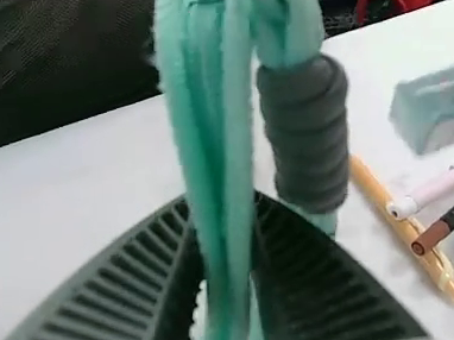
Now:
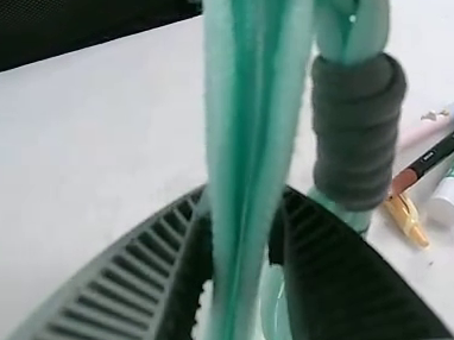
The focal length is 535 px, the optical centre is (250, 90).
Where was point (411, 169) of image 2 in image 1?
[443, 221]
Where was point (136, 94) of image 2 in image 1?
[165, 152]
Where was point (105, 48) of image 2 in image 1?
[135, 108]
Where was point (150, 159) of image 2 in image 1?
hidden
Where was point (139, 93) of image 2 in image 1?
[168, 151]
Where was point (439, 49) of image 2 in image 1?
out of view
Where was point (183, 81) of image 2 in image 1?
hidden
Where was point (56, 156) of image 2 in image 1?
[88, 216]
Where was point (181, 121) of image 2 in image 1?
hidden
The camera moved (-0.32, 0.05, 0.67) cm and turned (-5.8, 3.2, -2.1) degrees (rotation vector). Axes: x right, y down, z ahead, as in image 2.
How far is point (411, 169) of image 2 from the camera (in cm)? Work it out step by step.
Match in image 1: (443, 221)
Lens distortion: small
With the camera's turn undone = (443, 221) rotated by (5.8, -3.2, 2.1) degrees = (403, 169)
Parallax in x = 403 − 411 = -8 px, too small to triangulate
Estimated depth ≈ 32.0 cm
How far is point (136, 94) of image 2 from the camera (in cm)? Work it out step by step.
Match in image 1: (165, 152)
Lens distortion: small
With the camera's turn undone = (165, 152) rotated by (5.8, -3.2, 2.1) degrees = (133, 94)
Parallax in x = 133 − 136 = -3 px, too small to triangulate
Estimated depth ≈ 43.4 cm
